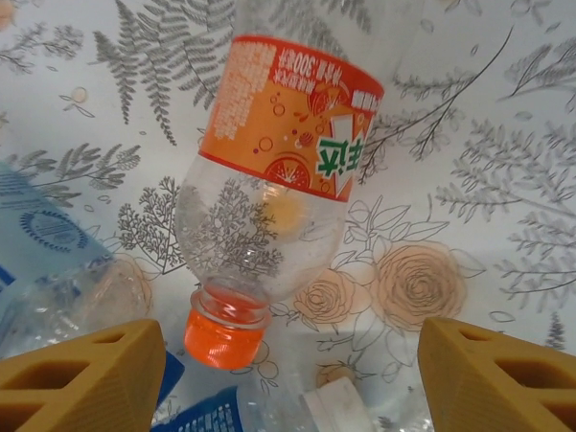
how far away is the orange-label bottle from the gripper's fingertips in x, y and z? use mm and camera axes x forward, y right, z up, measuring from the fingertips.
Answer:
(18, 1, 60)
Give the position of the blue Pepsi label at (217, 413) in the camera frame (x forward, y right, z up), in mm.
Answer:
(143, -28, -81)
